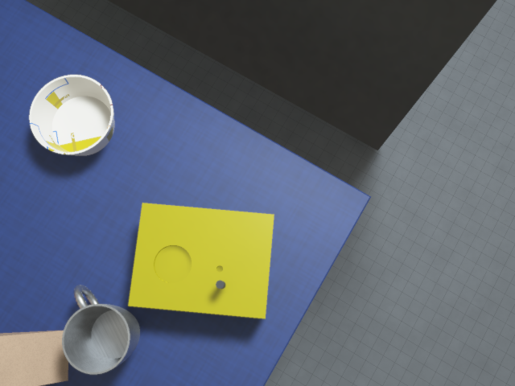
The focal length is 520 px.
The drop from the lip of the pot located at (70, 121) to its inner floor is 5 centimetres.
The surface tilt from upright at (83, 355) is 4 deg.
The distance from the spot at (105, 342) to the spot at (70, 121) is 33 centimetres.
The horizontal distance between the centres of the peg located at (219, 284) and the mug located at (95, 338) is 16 centimetres.
